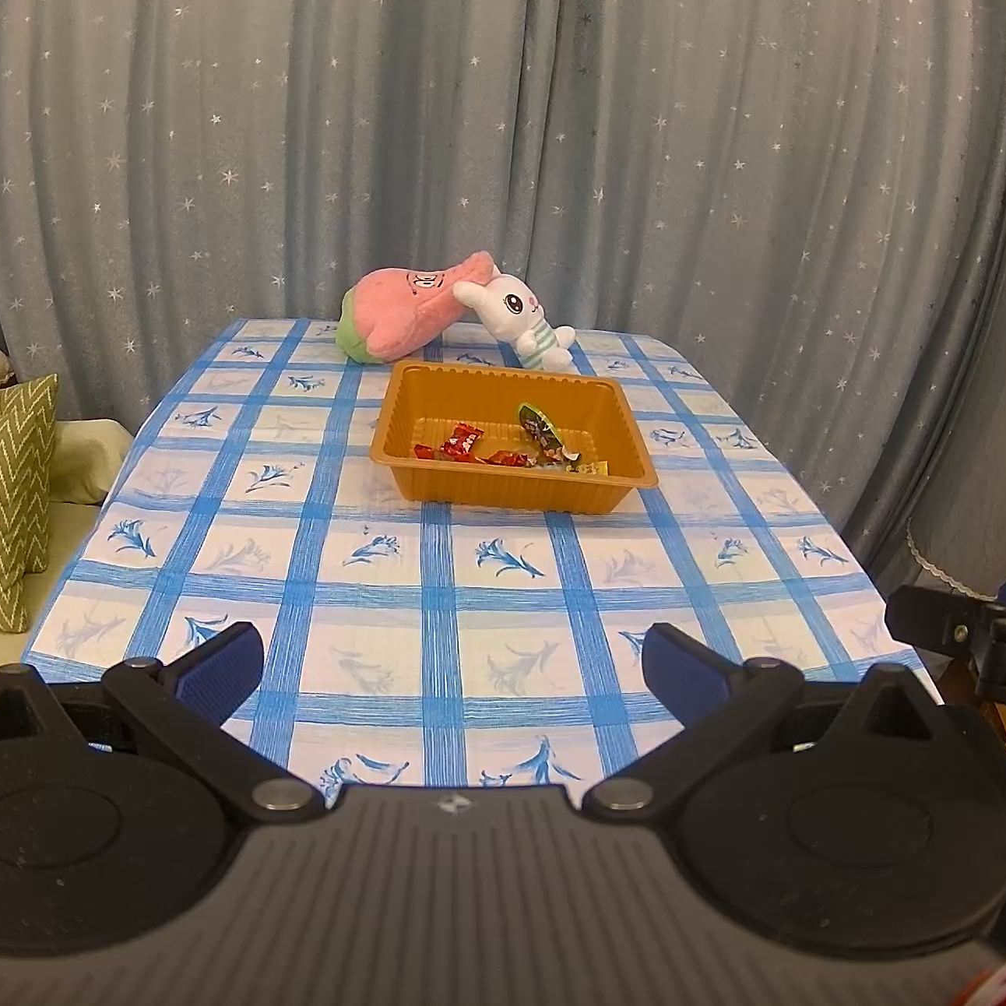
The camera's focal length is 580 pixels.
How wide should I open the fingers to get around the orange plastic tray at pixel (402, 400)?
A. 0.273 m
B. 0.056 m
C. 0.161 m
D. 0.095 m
A
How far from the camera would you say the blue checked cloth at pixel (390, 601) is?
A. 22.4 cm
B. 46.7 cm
B
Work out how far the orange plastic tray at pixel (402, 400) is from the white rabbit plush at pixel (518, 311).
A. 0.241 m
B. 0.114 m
A
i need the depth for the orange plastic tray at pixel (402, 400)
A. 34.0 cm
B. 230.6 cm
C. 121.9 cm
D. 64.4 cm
D
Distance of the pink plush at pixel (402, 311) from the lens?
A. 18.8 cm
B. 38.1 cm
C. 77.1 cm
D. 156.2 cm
C
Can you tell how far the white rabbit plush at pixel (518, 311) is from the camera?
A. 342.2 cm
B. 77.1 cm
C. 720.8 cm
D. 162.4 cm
B
